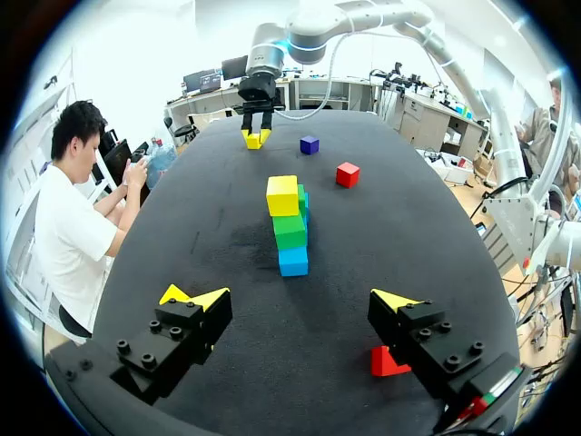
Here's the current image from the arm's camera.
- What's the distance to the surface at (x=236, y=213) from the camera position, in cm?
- I'd say 29.1 cm.
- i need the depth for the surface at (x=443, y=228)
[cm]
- It's 25.9 cm away.
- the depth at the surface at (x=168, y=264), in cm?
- Approximately 22.6 cm.
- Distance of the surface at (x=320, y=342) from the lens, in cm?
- Estimated at 16.6 cm.
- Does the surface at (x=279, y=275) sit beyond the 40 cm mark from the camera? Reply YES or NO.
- NO
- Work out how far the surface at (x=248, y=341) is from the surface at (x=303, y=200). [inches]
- My estimate is 6.7 in.
